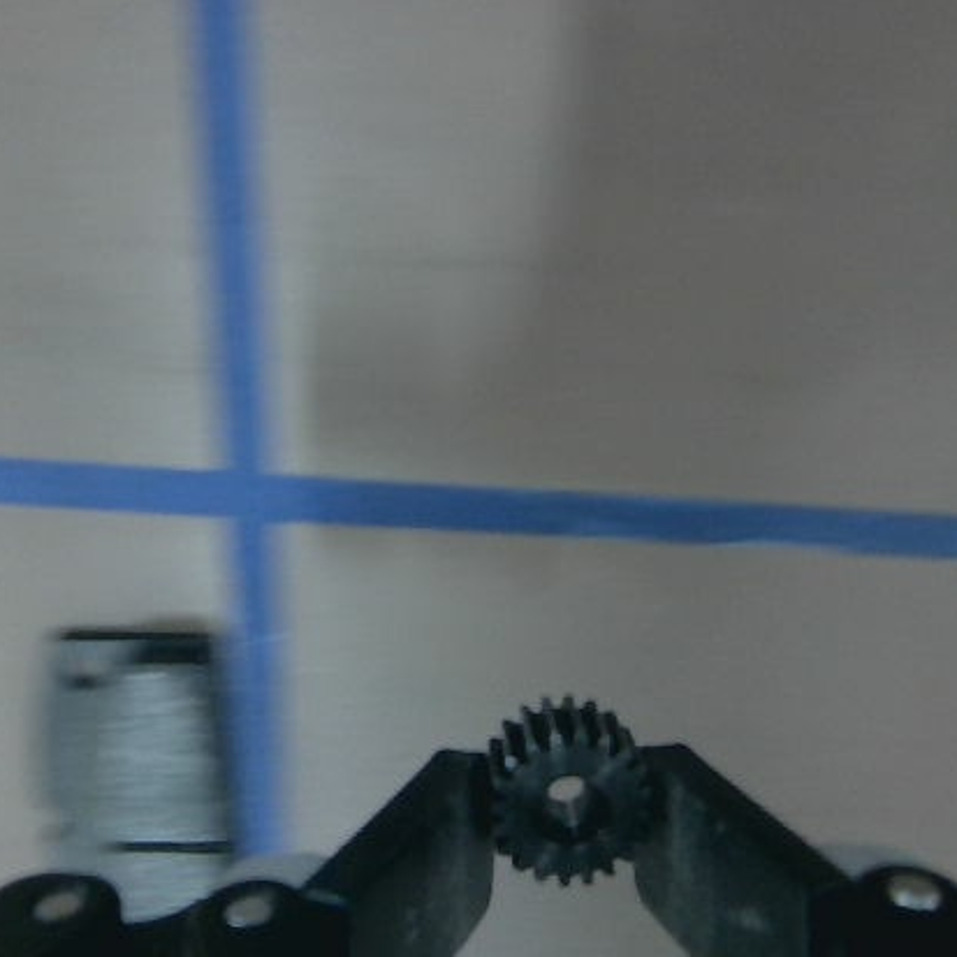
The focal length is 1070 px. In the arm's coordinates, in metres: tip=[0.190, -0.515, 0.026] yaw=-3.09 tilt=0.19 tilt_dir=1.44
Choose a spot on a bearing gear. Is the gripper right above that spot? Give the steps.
Bearing gear: at (573, 789)
Where the gripper would land: (549, 646)
Gap right in the image ~ 0.001 m
Gap up in the image ~ 0.018 m (measured in the arm's xy plane; from this camera angle, the point appears below the landing spot)
Image right, in the arm's axes = (cos(yaw), sin(yaw)) = (cos(-3.09), sin(-3.09)) = (-0.999, -0.052)
Image up, in the arm's axes = (-sin(yaw), cos(yaw)) = (0.052, -0.999)
Move = gap right * image right + gap up * image up = 0.001 * (-0.999, -0.052) + 0.018 * (0.052, -0.999) = (0.000, -0.018) m
Target = tip + move = (0.190, -0.515) + (0.000, -0.018) = (0.190, -0.533) m
Length of the move = sqrt(0.000**2 + (-0.018)**2) = 0.018 m
Lined up (within 0.02 m)? 0.018 < 0.02, so yes
